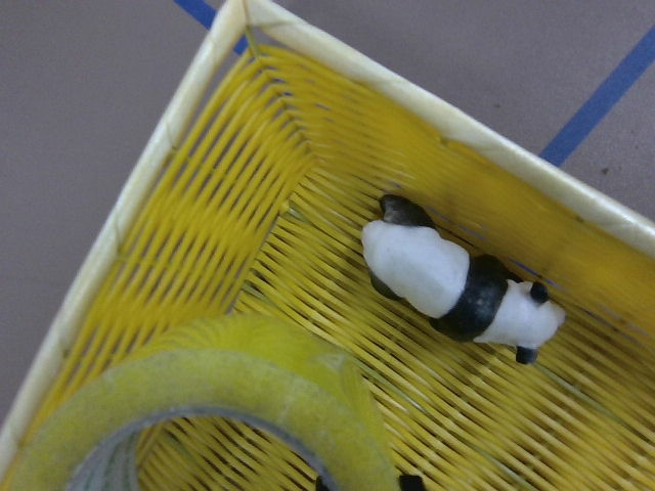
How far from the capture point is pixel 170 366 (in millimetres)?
94

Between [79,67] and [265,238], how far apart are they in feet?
0.490

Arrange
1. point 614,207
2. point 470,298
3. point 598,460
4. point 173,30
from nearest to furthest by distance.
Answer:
point 614,207, point 470,298, point 598,460, point 173,30

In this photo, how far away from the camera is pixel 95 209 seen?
10.21 inches

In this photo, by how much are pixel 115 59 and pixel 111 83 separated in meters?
0.013

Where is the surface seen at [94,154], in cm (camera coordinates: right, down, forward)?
(-12.9, -4.9, 26.1)

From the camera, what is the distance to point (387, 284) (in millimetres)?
186

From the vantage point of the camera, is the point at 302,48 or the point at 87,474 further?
the point at 302,48

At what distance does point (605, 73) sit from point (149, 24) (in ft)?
0.752

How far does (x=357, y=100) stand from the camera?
0.576 feet

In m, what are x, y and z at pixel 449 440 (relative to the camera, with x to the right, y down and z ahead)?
(0.055, 0.088, 0.212)

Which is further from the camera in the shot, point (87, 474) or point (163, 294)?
point (163, 294)

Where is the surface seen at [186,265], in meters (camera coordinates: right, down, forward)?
(-0.061, 0.009, 0.206)

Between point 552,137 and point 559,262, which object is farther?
point 552,137

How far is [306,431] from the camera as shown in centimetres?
9.2

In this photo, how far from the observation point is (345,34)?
234 millimetres

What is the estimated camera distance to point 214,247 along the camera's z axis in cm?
21.2

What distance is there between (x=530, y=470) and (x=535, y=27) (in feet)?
0.651

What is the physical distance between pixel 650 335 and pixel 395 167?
4.73 inches

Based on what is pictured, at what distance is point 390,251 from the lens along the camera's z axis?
0.181m

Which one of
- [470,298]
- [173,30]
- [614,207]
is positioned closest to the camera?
[614,207]

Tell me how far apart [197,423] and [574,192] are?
7.81 inches

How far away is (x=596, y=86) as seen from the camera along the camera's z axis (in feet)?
0.692
